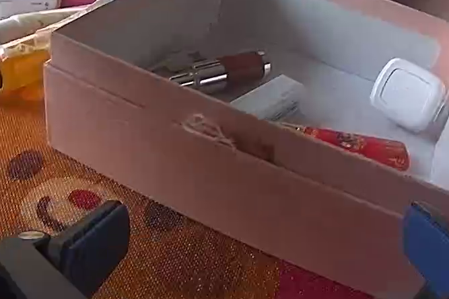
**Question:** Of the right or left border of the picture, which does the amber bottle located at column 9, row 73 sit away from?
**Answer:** Right.

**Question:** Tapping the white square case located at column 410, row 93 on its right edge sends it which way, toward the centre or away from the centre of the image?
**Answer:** Toward the centre.

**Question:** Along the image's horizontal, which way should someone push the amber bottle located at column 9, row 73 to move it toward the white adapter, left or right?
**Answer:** Right.

